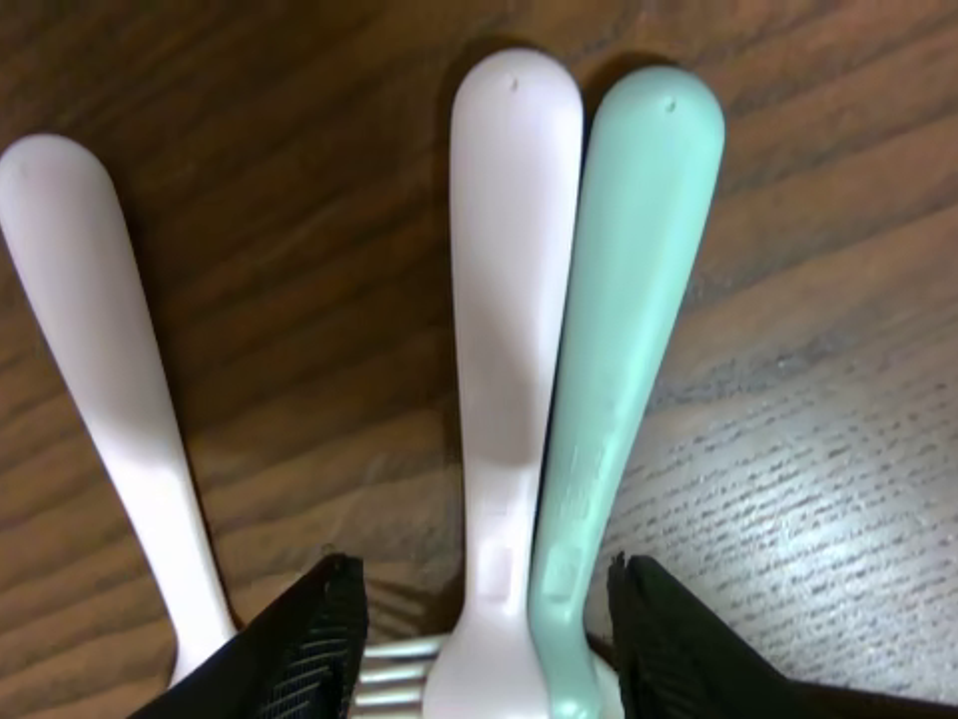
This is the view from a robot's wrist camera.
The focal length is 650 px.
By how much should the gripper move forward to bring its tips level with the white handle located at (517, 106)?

I'd say 0.041 meters.

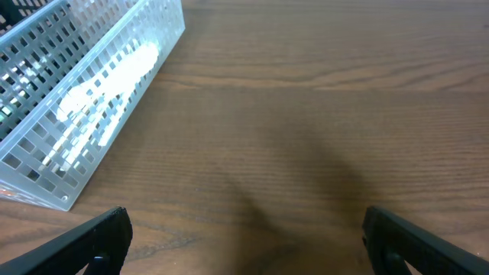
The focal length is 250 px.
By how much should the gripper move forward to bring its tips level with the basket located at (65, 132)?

I'd say 0.115 meters.

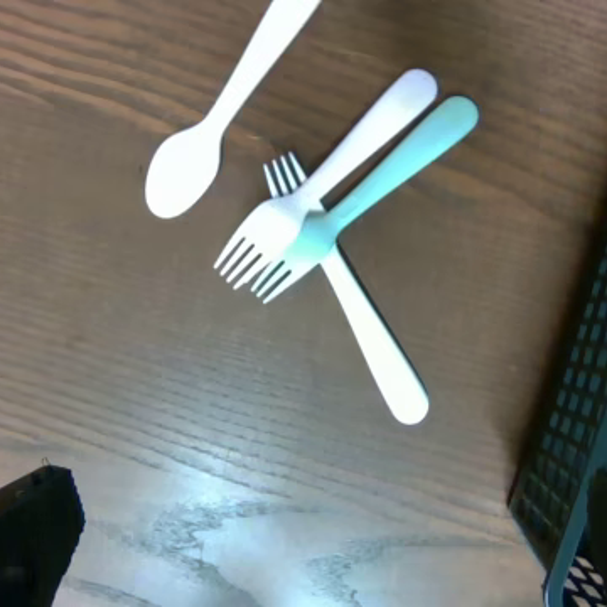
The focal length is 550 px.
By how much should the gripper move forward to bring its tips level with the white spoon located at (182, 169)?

I'd say 0.226 meters.

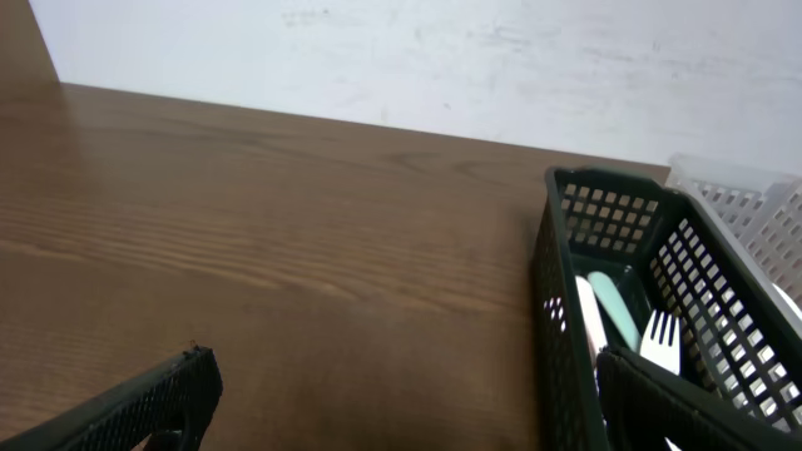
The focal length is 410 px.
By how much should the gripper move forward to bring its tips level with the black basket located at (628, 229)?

I'd say 0.263 meters.

